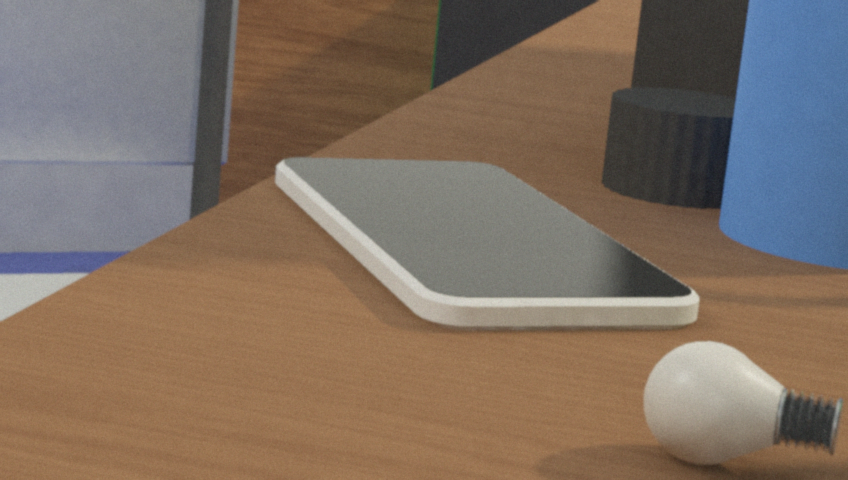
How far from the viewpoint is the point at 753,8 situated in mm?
585

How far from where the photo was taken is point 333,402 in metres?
0.411

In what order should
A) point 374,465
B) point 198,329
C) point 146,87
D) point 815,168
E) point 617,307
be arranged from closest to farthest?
1. point 374,465
2. point 198,329
3. point 617,307
4. point 815,168
5. point 146,87

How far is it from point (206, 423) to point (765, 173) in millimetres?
243

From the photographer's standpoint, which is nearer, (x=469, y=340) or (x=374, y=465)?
(x=374, y=465)

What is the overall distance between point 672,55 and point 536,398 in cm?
34.2

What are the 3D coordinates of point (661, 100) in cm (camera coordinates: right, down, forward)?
(7.8, -4.6, 64.5)

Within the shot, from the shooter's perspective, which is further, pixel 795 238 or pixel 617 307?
pixel 795 238

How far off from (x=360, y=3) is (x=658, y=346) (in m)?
2.584

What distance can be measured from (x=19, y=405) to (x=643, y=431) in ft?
0.424

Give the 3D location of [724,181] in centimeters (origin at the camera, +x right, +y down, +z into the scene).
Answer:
(9.7, -1.9, 63.2)

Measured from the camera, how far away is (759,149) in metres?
0.580

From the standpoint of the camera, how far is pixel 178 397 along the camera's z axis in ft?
1.329

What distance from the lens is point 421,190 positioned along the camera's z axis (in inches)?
22.83

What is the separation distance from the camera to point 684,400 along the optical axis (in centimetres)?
38.4

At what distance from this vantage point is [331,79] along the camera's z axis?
306.3cm

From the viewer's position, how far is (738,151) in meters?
0.591
